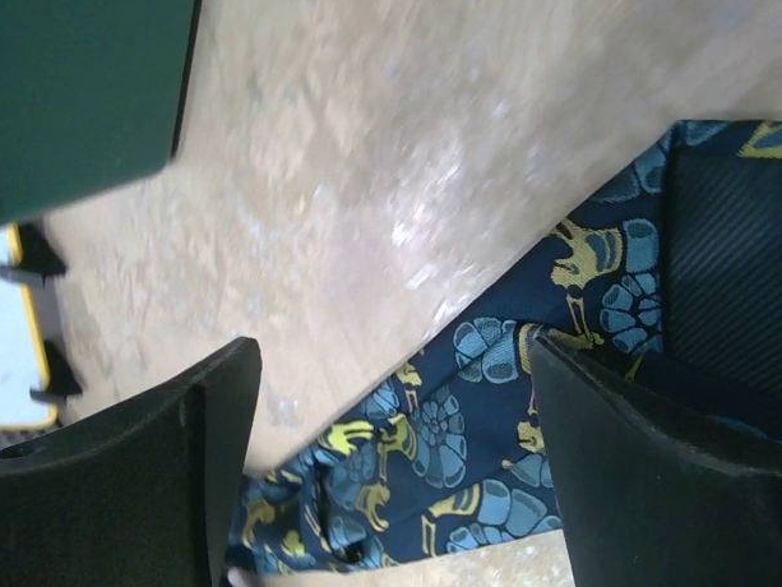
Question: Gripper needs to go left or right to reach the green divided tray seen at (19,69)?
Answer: From what I can see, left.

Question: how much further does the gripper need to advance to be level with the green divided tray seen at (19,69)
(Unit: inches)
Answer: The green divided tray seen at (19,69): 2.7 in.

